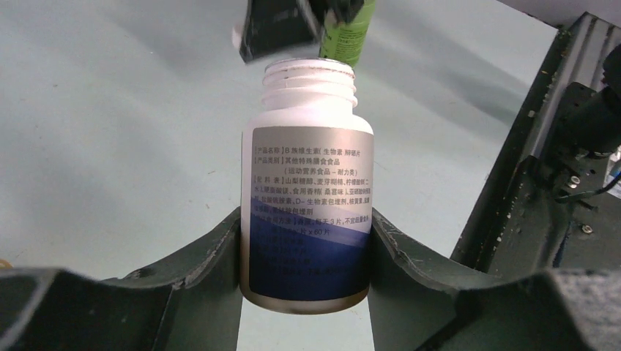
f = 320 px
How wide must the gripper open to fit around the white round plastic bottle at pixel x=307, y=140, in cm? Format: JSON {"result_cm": 4.5}
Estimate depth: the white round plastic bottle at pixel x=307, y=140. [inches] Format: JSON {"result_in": 3.9}
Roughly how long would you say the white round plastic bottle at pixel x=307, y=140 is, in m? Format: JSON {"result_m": 0.082}
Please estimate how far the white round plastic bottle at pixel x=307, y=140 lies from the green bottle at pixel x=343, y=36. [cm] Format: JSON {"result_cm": 28.0}
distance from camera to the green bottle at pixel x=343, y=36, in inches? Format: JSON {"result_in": 13.3}
